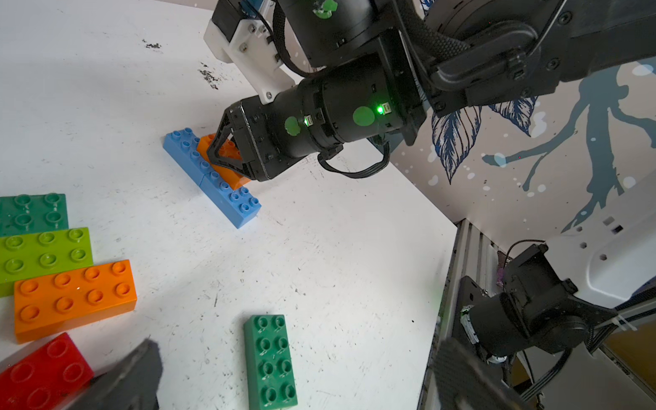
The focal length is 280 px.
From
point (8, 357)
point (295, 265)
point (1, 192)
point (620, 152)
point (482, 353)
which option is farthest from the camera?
point (620, 152)

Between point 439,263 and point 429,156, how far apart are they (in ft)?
0.86

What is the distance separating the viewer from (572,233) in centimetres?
33.3

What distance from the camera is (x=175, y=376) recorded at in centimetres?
19.8

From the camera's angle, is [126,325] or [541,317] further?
[541,317]

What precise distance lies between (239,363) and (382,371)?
156mm

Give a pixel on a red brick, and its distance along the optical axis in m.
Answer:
[3,394], 0.131 m

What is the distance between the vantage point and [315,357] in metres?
0.27

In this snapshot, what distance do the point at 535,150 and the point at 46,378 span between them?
0.72m

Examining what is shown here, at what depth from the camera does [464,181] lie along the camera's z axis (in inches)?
26.16

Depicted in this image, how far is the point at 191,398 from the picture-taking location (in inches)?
7.74

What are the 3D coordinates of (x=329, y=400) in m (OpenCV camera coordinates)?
(0.000, 0.159, 0.257)

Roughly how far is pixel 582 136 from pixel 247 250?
603 millimetres

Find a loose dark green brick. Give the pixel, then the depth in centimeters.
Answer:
[271,366], 22.1 centimeters

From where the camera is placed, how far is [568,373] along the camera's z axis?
0.53 meters

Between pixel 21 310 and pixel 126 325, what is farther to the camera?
pixel 126 325

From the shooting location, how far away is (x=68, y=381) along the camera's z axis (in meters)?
0.15

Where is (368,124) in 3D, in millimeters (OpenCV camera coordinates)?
(27, -53, 200)

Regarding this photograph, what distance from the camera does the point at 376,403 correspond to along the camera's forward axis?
11.12 inches
